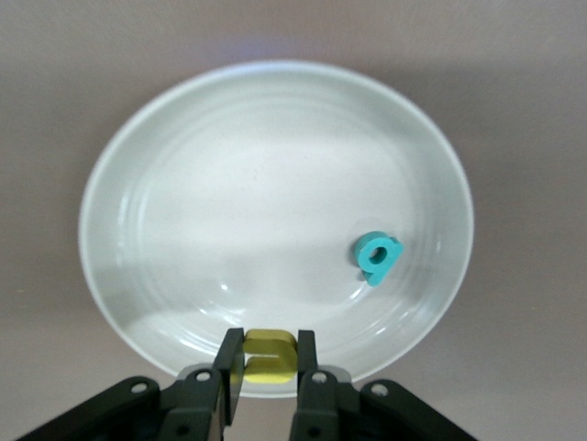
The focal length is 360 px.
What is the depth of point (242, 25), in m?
0.15
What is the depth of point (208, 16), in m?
0.15
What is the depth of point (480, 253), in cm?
22.1
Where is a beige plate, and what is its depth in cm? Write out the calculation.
Pixel: (230, 184)
Endpoints: (79, 212), (473, 226)
Apparent size = sqrt((473 - 79)**2 + (226 - 212)**2) = 394 px
Actual size ~ 19.0 cm
Depth = focal length * actual size / apparent size = 360 * 19.0 / 394 = 17.4 cm
